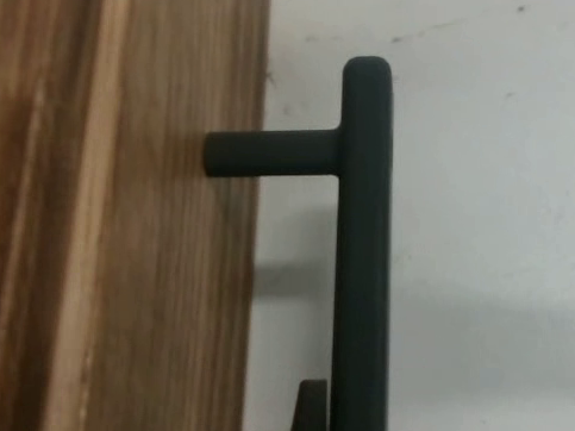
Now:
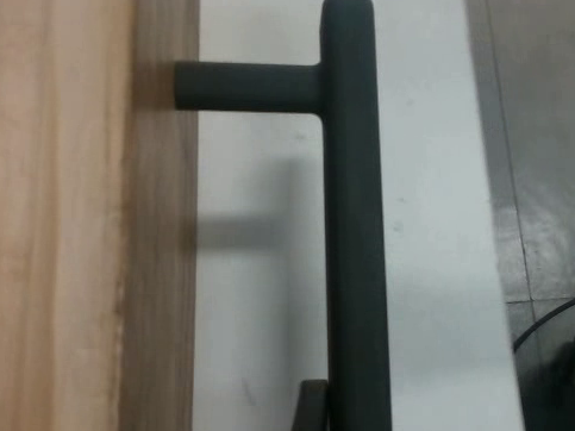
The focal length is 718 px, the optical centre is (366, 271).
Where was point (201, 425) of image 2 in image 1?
out of view
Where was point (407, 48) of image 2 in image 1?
out of view
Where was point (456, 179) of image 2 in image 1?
out of view
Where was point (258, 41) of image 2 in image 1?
out of view
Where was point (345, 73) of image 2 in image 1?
moved
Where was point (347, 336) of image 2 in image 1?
moved
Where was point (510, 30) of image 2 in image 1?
out of view
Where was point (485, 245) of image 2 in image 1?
out of view
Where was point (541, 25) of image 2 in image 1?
out of view
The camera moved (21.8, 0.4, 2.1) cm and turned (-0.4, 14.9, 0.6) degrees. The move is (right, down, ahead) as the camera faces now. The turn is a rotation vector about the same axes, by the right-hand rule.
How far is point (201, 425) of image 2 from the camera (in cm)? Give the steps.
Same point in image 1: out of view, so can't triangulate
Depth ≈ 24.1 cm
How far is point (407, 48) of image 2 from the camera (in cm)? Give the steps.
Same point in image 1: out of view, so can't triangulate
Depth ≈ 28.3 cm
